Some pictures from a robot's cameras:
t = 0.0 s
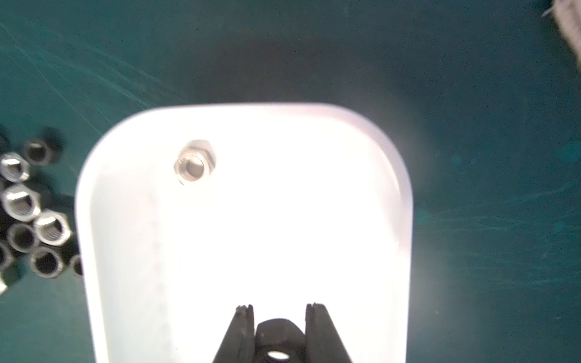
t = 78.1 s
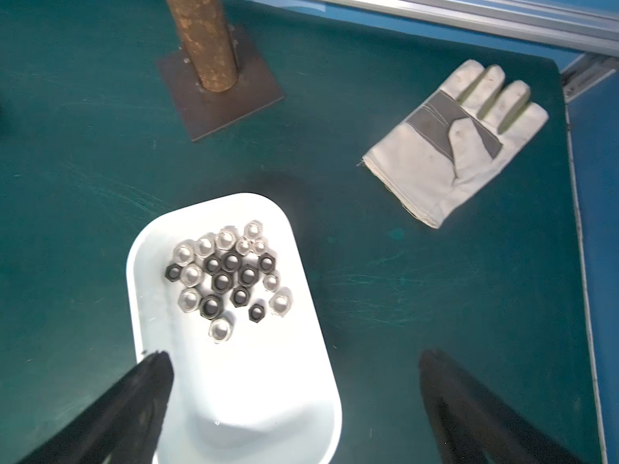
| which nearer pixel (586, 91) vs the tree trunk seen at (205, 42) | The tree trunk seen at (205, 42) |
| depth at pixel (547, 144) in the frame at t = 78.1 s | 42.8 centimeters |
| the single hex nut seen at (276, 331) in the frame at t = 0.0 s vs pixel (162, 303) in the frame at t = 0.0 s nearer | The single hex nut seen at (276, 331) in the frame at t = 0.0 s |
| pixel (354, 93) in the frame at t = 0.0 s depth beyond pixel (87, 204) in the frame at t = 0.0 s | 7.2 centimeters |
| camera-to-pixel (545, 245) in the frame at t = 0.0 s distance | 22.1 centimeters |
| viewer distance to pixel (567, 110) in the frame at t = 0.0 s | 20.8 centimeters |
